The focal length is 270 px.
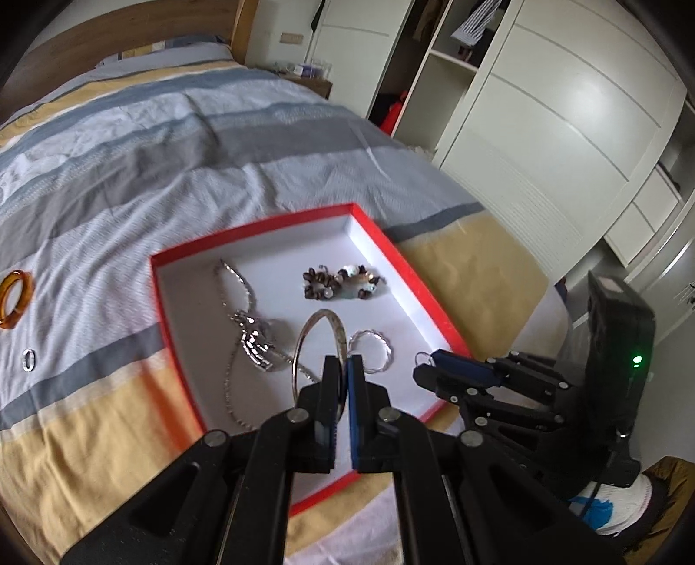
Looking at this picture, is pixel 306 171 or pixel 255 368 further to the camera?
pixel 306 171

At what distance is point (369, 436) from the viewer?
7.2cm

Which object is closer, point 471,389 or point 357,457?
point 357,457

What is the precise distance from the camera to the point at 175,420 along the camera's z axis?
5.58 inches

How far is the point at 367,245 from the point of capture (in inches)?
10.69

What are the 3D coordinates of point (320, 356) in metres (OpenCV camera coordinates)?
(-0.019, 0.050, 0.208)

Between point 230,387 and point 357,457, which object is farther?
point 230,387

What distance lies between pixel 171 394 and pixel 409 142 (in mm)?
1628

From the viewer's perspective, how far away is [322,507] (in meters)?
0.137

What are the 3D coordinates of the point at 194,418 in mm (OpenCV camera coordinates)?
(-86, 72, 123)

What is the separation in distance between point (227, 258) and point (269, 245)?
4.2cm

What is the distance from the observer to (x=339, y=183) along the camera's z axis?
13.17 inches

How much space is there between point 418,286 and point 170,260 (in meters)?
0.213

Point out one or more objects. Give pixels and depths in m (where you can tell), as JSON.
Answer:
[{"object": "small silver ring", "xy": [424, 359]}, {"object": "thin silver bangle", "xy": [319, 343]}, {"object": "amber bangle", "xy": [15, 298]}, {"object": "red-rimmed white box", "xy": [256, 228], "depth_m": 0.218}, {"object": "beaded bracelet", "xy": [341, 283]}, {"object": "twisted silver hoop", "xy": [372, 350]}]

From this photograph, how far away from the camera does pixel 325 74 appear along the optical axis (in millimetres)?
1309

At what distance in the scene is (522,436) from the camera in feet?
0.338

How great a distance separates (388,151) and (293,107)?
25.3cm

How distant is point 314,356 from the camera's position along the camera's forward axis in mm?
206
